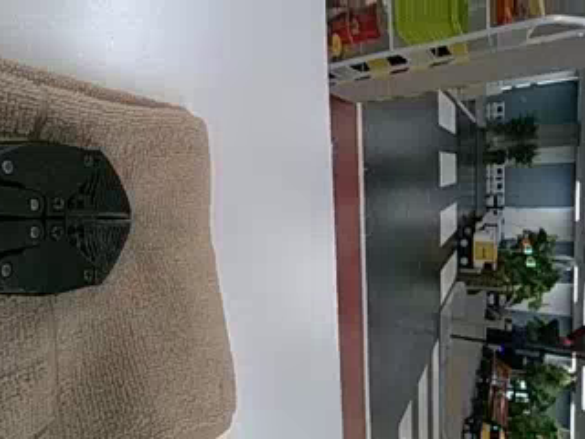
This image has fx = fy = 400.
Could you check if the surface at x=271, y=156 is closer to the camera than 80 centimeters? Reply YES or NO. YES
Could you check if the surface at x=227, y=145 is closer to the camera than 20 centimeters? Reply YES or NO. NO
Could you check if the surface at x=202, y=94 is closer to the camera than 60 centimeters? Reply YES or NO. YES
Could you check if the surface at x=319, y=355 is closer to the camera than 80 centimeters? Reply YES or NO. YES
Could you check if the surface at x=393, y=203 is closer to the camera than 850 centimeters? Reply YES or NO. YES
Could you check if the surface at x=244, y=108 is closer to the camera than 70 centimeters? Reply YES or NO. YES
